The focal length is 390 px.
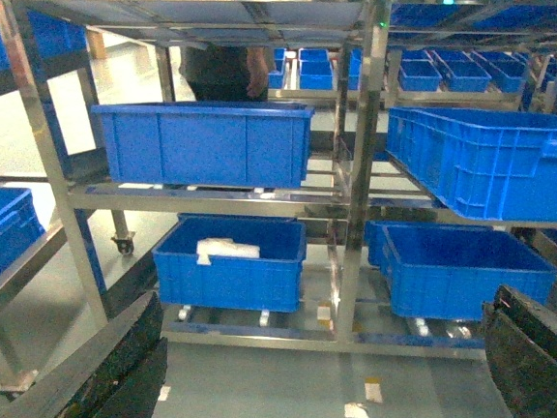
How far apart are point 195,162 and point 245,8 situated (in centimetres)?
33.0

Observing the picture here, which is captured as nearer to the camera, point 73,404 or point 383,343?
point 73,404

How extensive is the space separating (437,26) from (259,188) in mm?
551

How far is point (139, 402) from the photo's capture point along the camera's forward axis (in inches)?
3.48

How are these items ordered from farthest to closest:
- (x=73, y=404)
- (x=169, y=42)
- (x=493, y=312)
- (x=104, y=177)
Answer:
(x=169, y=42), (x=104, y=177), (x=493, y=312), (x=73, y=404)

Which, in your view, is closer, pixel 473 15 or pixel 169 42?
pixel 473 15

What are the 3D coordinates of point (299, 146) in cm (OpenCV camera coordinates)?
(4.5, -13.6, 85.4)

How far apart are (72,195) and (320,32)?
718 millimetres

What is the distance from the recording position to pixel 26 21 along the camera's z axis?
0.768 metres

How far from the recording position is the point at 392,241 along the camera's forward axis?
1238 mm

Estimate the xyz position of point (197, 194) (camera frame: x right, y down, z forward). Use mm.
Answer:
(-179, -33, 878)

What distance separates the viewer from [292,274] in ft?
3.544

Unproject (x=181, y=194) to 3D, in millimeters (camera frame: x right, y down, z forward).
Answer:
(-215, -33, 878)

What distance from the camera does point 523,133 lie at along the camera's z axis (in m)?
0.621

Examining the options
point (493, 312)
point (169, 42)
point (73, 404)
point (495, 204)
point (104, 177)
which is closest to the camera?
point (73, 404)

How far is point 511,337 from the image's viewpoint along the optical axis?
3.41 inches

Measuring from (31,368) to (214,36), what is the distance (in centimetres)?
118.9

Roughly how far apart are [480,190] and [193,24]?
0.732 metres

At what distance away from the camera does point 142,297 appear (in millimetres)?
94

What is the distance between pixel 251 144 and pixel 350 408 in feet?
2.736

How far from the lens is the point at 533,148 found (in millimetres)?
625

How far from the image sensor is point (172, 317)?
122.9 cm
